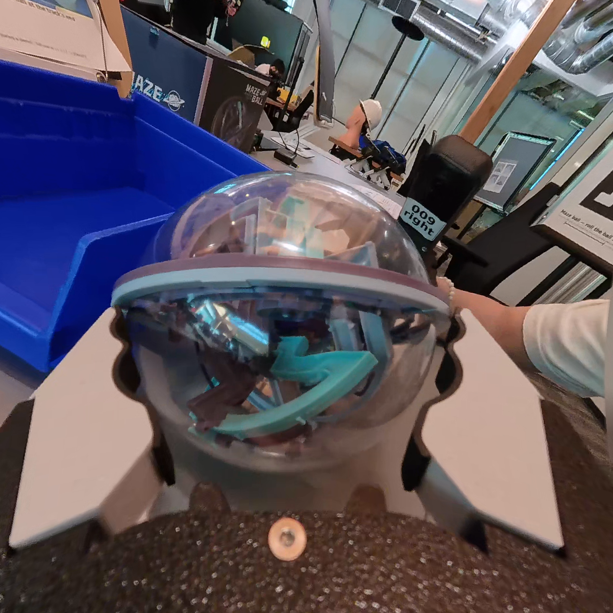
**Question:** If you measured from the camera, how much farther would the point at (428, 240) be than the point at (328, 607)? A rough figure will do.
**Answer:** 25 centimeters

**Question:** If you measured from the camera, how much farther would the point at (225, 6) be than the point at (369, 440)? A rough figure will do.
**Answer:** 300 centimeters

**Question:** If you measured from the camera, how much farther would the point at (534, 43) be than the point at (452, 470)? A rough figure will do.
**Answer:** 313 centimeters

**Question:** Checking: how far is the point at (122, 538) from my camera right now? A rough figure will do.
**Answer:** 5 centimeters

